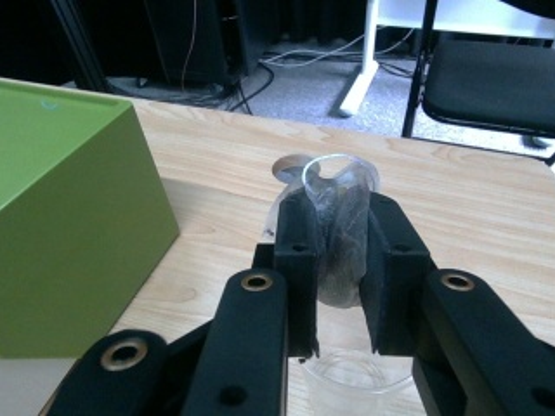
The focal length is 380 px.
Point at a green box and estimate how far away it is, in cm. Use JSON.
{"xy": [49, 195], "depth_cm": 19.7}
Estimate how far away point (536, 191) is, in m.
0.353
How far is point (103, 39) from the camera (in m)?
1.441
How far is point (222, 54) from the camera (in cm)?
153.1
